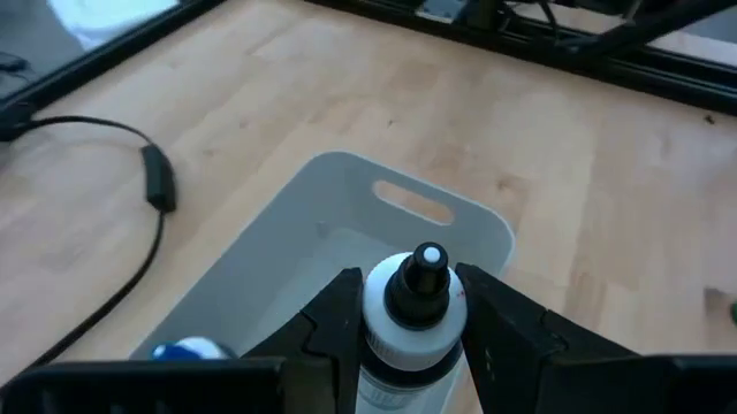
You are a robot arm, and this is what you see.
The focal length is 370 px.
Query: Compare the depth of the spot at pixel <547, 201> and the spot at pixel <485, 382>; which is closer to the camera?
1: the spot at pixel <547, 201>
2: the spot at pixel <485, 382>
Result: 2
Query: Compare the depth of the spot at pixel <73, 375> and the white collar at <402, 338>; which is closer to the camera?
1: the spot at pixel <73, 375>
2: the white collar at <402, 338>
Result: 1
Query: Compare the depth of the spot at pixel <434, 89> and the spot at pixel <380, 381>; which is closer to the camera?
1: the spot at pixel <380, 381>
2: the spot at pixel <434, 89>
Result: 1
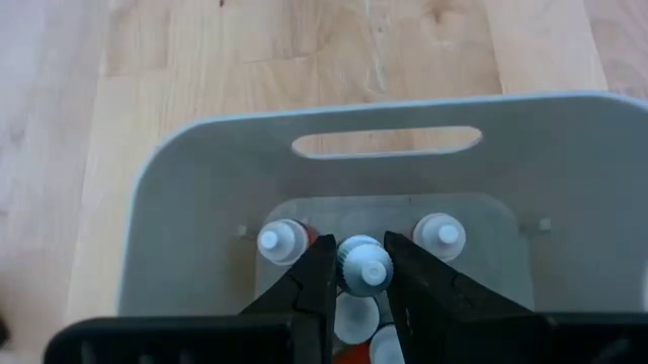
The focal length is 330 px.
Query: Compare the depth of the pale grey tray at <203, 173> and the small food coloring bottle at <366, 272>; which is closer to the camera?
1: the pale grey tray
2: the small food coloring bottle
Result: 2
Query: Compare the depth of the spot at pixel <184, 31> and the spot at pixel <414, 62>; which is closer to the camera?
1: the spot at pixel <184, 31>
2: the spot at pixel <414, 62>
Result: 2
Query: Compare the depth of the spot at pixel <365, 205> and the spot at pixel <186, 259>; which is closer to the camera?
1: the spot at pixel <365, 205>
2: the spot at pixel <186, 259>
Result: 2
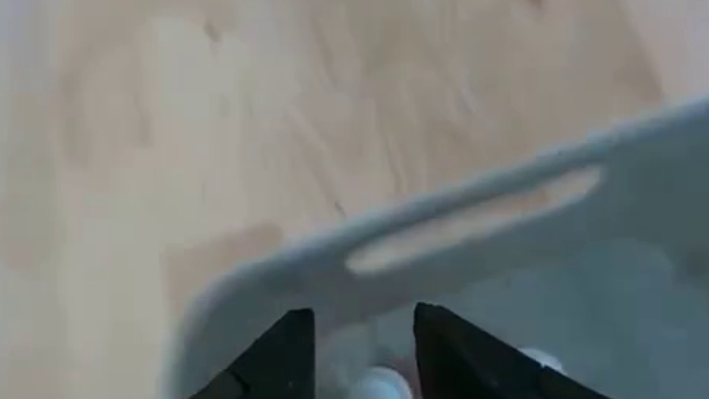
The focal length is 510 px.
Query: Compare the depth of the spot at pixel <694, 333> and the spot at pixel <252, 206>; which is closer to the camera?
1: the spot at pixel <252, 206>
2: the spot at pixel <694, 333>
Result: 2
Query: Compare the depth of the spot at pixel <211, 124> and the spot at pixel <456, 212>; which is closer to the camera?
1: the spot at pixel <211, 124>
2: the spot at pixel <456, 212>
Result: 2
Query: Compare the depth of the spot at pixel <700, 82> and the spot at pixel <10, 121>; which is closer to the camera?
1: the spot at pixel <10, 121>
2: the spot at pixel <700, 82>
Result: 2
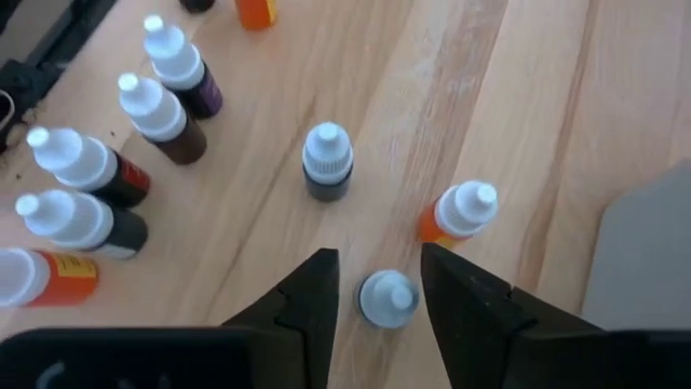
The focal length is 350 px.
Query: Compare the depth of the spot at pixel <295, 70> and the orange-bodied bottle at <456, 212>; which is closer to the camera?
1: the spot at pixel <295, 70>
2: the orange-bodied bottle at <456, 212>
Result: 2
Query: Compare the depth of the spot at pixel <520, 38> and the spot at pixel <280, 158>; which is closer to the camera?
1: the spot at pixel <520, 38>
2: the spot at pixel <280, 158>
Result: 2
Query: Compare the depth of the spot at pixel <637, 68> and the spot at pixel <378, 265>; which is closer to the camera?
1: the spot at pixel <378, 265>
2: the spot at pixel <637, 68>
Result: 1
